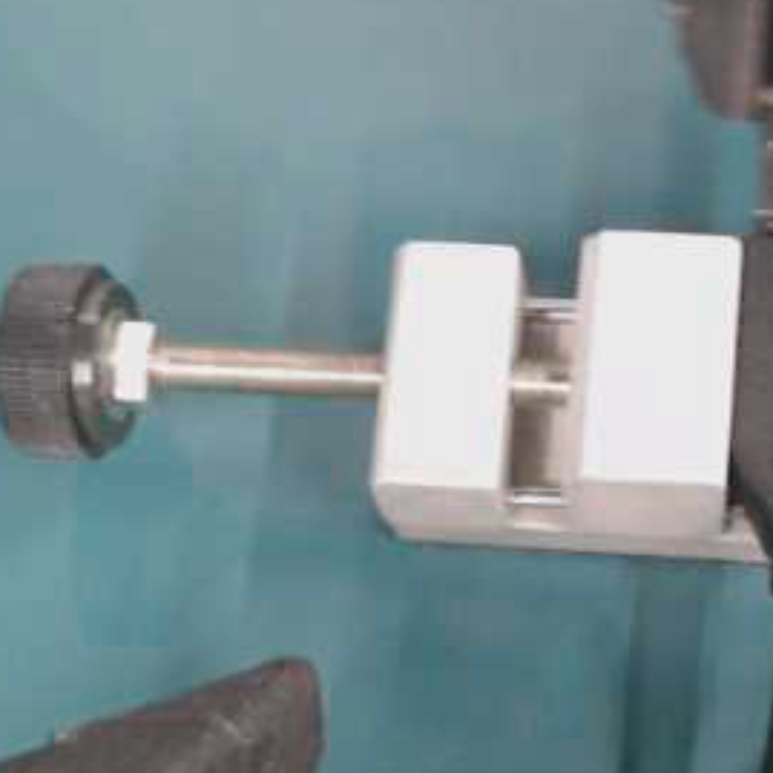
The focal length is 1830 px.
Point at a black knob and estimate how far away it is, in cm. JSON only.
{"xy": [58, 314], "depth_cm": 17.3}
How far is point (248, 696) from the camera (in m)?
0.14
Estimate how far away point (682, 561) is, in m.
0.19
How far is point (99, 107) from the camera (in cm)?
20.7
